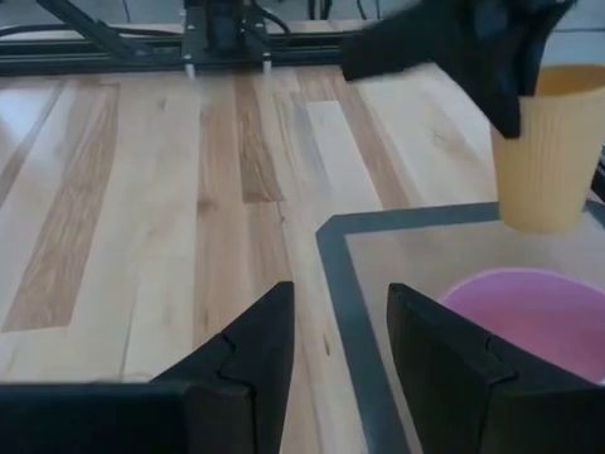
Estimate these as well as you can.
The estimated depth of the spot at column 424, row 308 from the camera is 9 centimetres.
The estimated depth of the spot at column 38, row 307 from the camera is 30 centimetres.
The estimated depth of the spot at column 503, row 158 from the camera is 27 centimetres.
